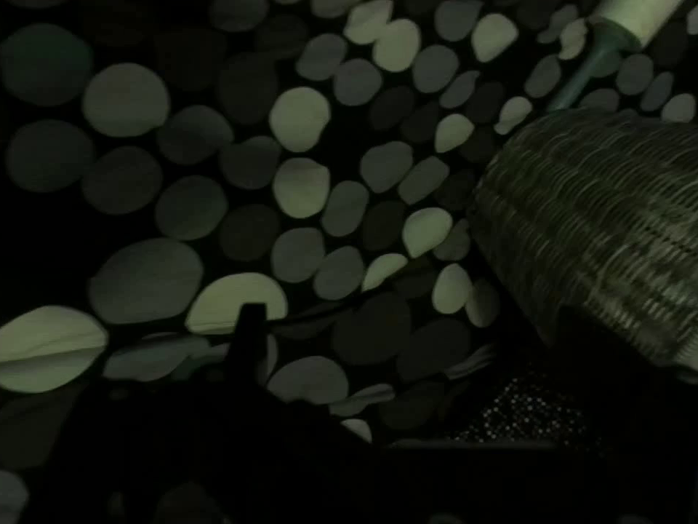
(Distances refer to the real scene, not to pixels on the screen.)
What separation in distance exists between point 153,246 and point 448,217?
0.286 meters

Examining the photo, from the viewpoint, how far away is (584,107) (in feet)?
1.851

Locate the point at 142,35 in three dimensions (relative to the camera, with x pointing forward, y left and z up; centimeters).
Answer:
(35.0, 13.9, 15.3)

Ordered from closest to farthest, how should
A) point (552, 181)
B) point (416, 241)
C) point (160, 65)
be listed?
point (160, 65)
point (552, 181)
point (416, 241)

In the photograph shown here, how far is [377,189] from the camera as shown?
48.6 cm

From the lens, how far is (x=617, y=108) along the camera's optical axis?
1.944 feet

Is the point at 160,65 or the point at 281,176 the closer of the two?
the point at 160,65

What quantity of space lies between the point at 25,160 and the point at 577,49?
0.498m

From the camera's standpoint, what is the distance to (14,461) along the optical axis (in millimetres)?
411

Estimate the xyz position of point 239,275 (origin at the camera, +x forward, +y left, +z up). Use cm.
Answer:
(45.0, 9.4, -1.2)

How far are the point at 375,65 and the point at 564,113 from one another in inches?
8.37

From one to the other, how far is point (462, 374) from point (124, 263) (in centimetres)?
40.7

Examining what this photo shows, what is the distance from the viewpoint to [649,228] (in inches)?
15.07

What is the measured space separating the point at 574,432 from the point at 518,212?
281 millimetres

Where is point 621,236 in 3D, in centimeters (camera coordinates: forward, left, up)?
(39.5, -19.2, 1.8)

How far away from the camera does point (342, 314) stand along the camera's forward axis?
1.700 ft

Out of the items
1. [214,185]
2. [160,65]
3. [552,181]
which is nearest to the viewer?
[160,65]

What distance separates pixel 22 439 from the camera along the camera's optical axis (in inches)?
16.07

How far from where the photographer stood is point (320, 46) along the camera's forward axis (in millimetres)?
411

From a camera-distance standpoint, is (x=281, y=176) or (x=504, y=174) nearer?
(x=281, y=176)

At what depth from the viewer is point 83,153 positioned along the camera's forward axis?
1.178 feet

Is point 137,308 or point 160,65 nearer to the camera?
point 160,65

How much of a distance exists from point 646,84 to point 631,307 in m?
0.337
